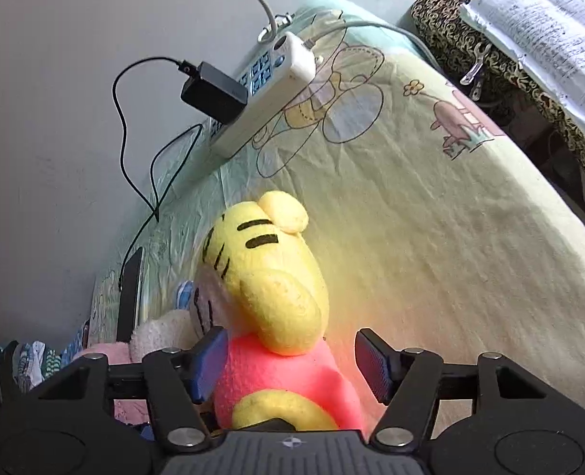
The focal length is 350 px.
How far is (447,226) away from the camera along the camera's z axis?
0.613 ft

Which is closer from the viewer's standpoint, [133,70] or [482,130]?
[482,130]

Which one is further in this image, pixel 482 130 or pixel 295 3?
pixel 295 3

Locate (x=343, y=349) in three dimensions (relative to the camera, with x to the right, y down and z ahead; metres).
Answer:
(0.031, 0.069, 0.209)

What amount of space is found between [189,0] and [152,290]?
0.425 meters

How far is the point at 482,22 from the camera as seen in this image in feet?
1.101

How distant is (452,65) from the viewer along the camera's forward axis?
0.441 m

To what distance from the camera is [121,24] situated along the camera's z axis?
1.358ft

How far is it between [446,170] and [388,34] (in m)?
0.209

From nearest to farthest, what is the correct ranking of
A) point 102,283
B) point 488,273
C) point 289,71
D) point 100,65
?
point 488,273, point 289,71, point 100,65, point 102,283

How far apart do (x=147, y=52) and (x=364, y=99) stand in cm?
37.7

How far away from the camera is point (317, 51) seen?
365 millimetres

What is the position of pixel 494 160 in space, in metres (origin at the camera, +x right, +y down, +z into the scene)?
(0.115, -0.044, 0.176)

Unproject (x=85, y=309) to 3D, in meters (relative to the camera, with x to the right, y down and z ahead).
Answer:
(-0.581, 0.199, 0.859)

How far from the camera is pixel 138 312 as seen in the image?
0.468m

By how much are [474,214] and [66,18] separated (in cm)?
57.4

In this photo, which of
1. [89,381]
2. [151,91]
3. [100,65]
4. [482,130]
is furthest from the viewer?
[151,91]

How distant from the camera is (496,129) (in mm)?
193

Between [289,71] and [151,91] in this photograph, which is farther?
[151,91]

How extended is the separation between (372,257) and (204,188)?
29.1 cm

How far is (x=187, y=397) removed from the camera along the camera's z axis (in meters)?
0.069

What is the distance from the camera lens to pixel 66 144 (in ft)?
1.724

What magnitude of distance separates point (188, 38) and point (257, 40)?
10.6 centimetres
